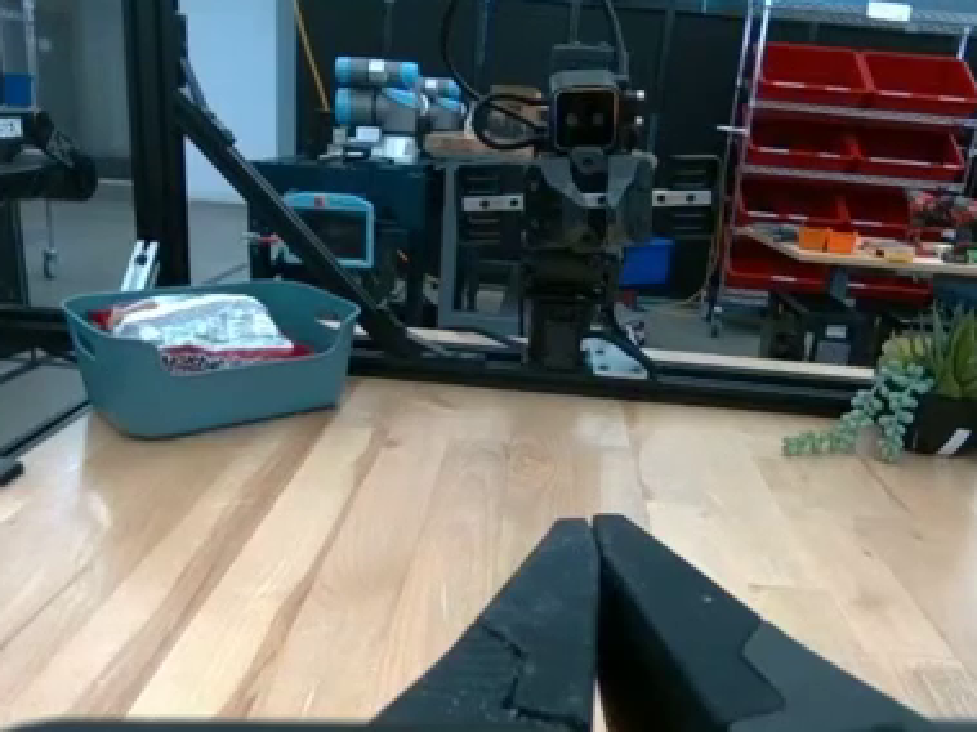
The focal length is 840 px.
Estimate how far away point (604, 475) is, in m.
0.591
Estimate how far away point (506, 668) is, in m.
0.065
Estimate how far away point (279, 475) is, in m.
0.551
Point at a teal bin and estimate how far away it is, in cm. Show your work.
Position in the image: (212, 382)
Edge pixels: (79, 368), (349, 351)
Span in pixels = sqrt((349 - 79)^2 + (368 - 351)^2) = 271 px
Physical span ≈ 19.2 cm
Distance = focal length * physical span / span in pixels = 840 * 19.2 / 271 = 59.5 cm
